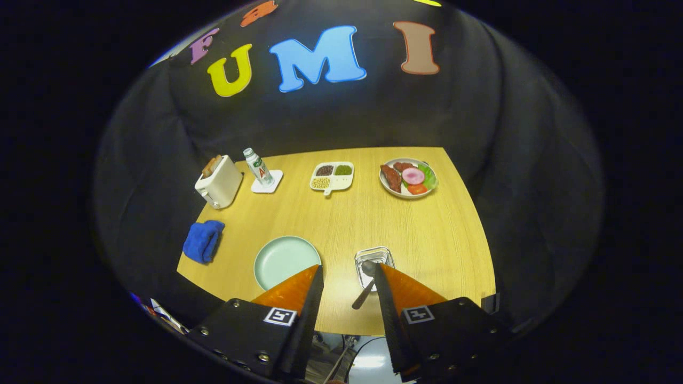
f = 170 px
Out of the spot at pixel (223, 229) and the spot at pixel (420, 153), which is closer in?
spot at pixel (223, 229)

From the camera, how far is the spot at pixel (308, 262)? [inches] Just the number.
17.2

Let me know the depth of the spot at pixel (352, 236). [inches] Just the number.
19.0

